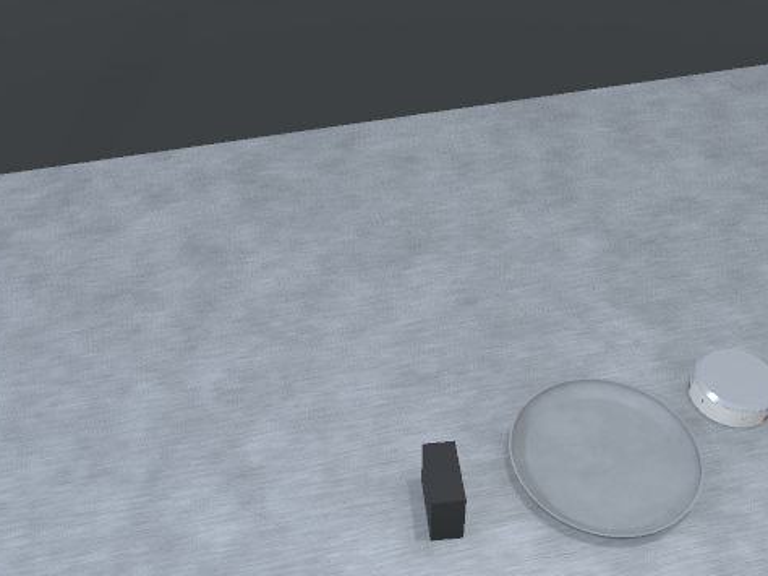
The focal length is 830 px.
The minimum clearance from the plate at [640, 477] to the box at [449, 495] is 58 millimeters.
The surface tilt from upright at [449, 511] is 0 deg.
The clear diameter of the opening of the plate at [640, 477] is 183 millimeters.
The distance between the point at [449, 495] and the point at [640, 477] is 210 millimeters.
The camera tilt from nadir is 46 deg.
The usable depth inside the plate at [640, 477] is 14 millimeters.
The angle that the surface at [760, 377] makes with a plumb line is 90 deg.
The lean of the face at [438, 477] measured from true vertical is 89 deg.
